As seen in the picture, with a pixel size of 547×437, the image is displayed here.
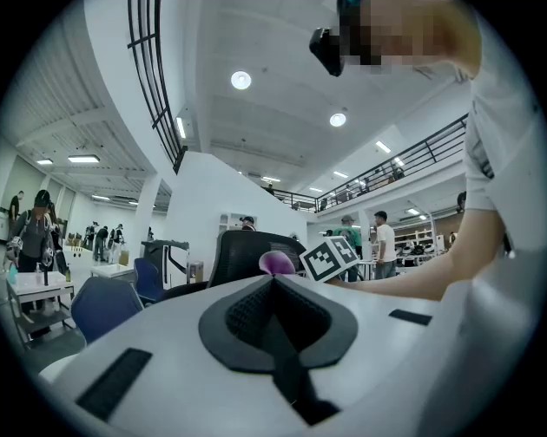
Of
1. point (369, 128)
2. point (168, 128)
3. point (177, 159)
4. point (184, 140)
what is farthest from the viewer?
point (184, 140)

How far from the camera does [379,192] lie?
2.996 metres

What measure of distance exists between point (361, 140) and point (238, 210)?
16.946 feet

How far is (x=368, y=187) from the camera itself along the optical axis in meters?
3.706

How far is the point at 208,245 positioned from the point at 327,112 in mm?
5298

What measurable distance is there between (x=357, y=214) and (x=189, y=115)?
23.455 ft

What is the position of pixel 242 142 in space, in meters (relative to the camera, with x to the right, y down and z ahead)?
(-1.359, -3.356, 5.174)

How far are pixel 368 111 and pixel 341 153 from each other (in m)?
2.163

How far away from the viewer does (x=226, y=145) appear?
528.7 centimetres

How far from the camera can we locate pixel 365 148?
4460mm

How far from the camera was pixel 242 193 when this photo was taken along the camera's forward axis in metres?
3.106

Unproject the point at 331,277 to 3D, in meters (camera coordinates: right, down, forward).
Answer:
(0.087, 0.089, 0.180)

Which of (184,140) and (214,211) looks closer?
(214,211)

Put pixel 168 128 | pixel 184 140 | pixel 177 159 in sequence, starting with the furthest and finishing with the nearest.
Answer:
pixel 184 140
pixel 177 159
pixel 168 128

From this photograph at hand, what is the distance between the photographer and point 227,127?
14.316 feet

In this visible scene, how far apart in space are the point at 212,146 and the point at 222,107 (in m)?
2.146

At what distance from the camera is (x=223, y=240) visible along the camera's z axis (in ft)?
0.751

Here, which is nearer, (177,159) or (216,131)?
(177,159)

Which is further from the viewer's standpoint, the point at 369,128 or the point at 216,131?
the point at 216,131

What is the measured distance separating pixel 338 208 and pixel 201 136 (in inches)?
218.01

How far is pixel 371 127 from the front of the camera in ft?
11.005

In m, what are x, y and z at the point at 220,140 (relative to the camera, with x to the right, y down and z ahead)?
(-2.319, -3.466, 4.989)

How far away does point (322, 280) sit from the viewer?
18.5cm
